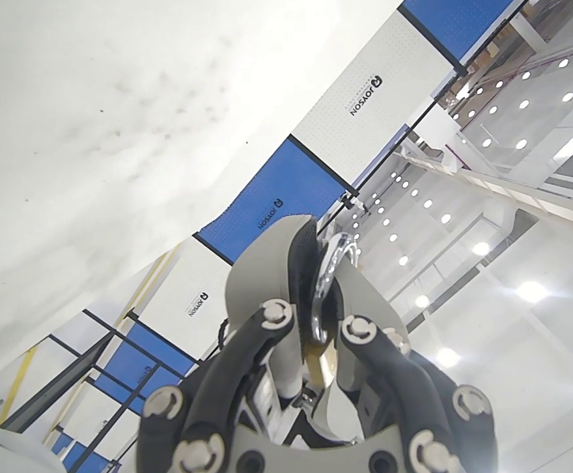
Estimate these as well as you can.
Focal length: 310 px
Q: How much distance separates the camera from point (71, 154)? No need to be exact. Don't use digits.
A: Thirteen centimetres
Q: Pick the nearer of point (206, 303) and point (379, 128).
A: Point (379, 128)
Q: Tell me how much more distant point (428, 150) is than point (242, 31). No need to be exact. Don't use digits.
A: One thousand one hundred eighty-five centimetres
